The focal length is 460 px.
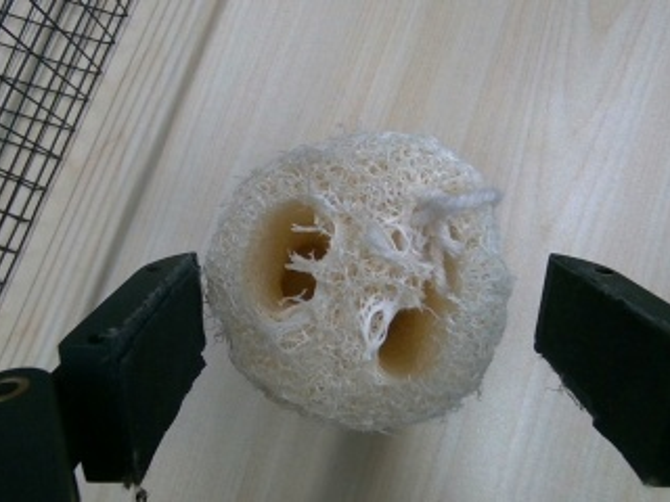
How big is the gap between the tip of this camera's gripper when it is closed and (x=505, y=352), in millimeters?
76

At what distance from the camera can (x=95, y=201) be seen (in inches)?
6.96

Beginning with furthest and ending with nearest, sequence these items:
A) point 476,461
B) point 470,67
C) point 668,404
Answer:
point 470,67, point 476,461, point 668,404

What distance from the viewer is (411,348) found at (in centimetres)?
8.9

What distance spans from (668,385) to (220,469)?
14.2 cm

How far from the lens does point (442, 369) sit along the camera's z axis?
84 mm

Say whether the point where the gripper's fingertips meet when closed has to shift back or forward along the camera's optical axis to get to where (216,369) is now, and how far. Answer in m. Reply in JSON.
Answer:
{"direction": "forward", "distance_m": 0.051}

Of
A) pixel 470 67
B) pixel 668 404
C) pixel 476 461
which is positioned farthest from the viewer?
pixel 470 67

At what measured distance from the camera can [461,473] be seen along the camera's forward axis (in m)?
0.156

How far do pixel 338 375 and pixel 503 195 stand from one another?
111 millimetres

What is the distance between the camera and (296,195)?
9.0 centimetres

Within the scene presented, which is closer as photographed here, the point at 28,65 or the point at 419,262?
the point at 419,262

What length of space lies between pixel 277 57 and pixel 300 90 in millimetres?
18

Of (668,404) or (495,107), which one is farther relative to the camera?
(495,107)

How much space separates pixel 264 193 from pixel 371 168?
0.022m

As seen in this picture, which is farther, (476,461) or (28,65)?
(28,65)

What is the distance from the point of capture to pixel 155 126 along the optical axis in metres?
0.180

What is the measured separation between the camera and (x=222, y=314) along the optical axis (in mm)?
93

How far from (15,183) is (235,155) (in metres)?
0.090

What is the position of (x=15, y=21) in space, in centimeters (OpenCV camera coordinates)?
(-13.5, -9.7, 19.0)

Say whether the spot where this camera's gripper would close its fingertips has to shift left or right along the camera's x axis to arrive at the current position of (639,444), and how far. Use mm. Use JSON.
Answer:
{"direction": "right", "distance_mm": 40}

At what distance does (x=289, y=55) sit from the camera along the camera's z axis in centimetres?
18.2

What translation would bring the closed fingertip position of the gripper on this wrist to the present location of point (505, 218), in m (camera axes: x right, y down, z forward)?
(0.055, -0.020, 0.055)

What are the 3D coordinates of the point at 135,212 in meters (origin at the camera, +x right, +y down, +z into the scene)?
(-0.078, -0.015, 0.175)

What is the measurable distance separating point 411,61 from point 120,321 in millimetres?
152

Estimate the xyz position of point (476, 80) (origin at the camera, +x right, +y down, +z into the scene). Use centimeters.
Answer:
(5.5, -6.7, 17.7)

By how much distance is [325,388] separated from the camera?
0.295 feet
